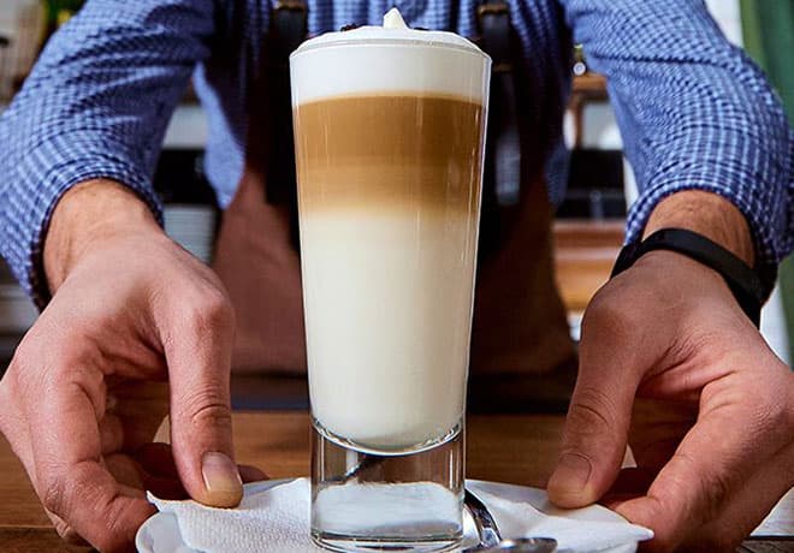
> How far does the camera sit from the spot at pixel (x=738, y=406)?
The depth of the spot at pixel (x=738, y=406) is 48.2 cm.
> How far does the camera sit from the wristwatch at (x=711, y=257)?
The depth of the wristwatch at (x=711, y=257) is 53.3 cm.
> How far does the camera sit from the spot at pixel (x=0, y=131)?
The depth of the spot at pixel (x=0, y=131) is 70.4 cm.
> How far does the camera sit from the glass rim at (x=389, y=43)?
The depth of the glass rim at (x=389, y=43) is 44.4 cm.
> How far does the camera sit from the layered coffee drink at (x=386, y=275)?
The depth of the layered coffee drink at (x=386, y=275) is 45.1 cm.
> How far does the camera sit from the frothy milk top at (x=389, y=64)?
The depth of the frothy milk top at (x=389, y=64) is 44.4 cm.
